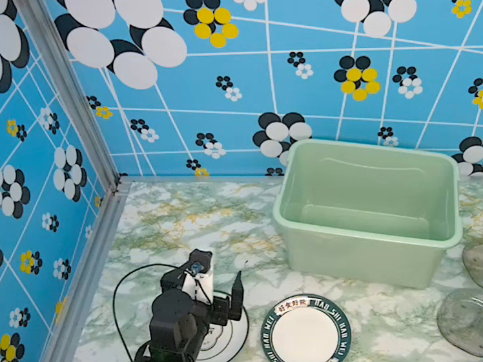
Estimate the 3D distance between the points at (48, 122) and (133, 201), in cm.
27.2
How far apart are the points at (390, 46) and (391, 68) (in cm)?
5.4
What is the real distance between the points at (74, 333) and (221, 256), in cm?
34.0
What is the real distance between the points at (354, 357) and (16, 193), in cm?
71.4
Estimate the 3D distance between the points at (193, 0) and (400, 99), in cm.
48.6
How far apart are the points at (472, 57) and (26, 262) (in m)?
0.988
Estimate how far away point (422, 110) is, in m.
1.120
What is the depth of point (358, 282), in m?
1.033
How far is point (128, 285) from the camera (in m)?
1.034
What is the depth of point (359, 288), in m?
1.023
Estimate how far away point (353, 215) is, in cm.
114.4
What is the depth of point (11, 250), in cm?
88.5
